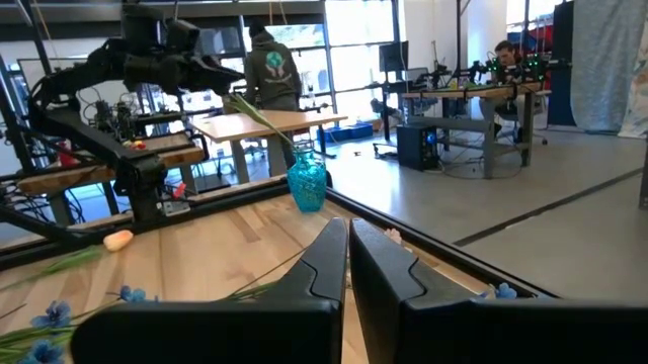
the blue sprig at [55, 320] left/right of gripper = Left.
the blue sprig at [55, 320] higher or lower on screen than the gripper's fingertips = Lower.
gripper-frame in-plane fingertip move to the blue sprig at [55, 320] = 30.2 cm left, 21.4 cm down.
